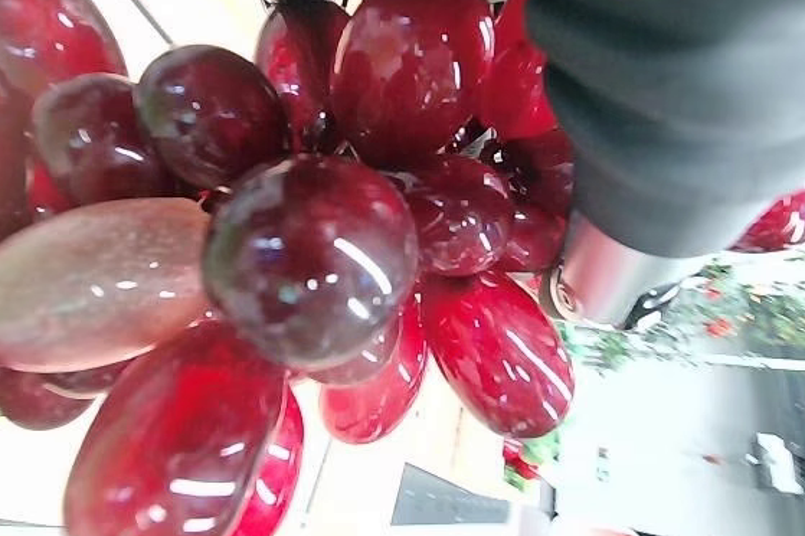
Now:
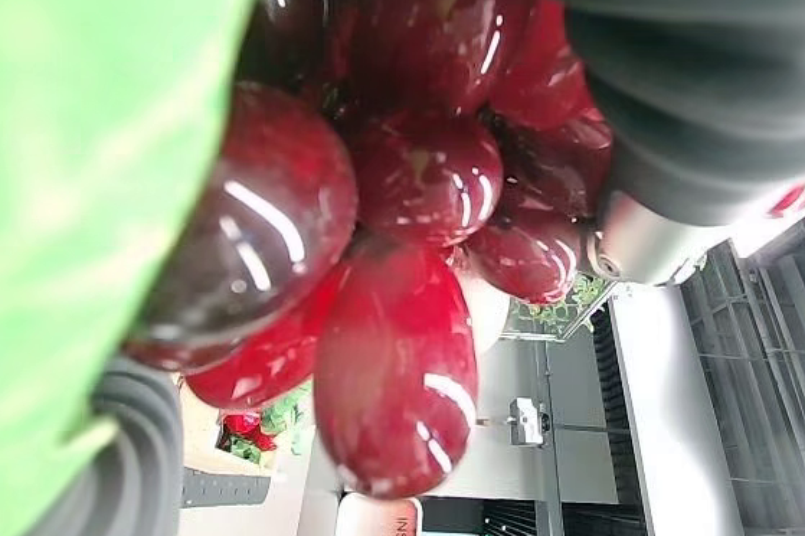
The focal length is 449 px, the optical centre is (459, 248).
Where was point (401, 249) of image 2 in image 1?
moved
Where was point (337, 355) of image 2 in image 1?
moved
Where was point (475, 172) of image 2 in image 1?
moved
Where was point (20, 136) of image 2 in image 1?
out of view
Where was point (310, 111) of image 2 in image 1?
on the gripper
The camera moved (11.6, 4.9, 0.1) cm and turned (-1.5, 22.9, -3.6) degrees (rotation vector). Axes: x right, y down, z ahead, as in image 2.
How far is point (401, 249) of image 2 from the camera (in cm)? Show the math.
Match in image 1: it moved, so can't triangulate
Depth ~ 7.3 cm
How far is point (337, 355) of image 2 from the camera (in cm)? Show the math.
Match in image 1: it moved, so can't triangulate
Depth ~ 6.9 cm
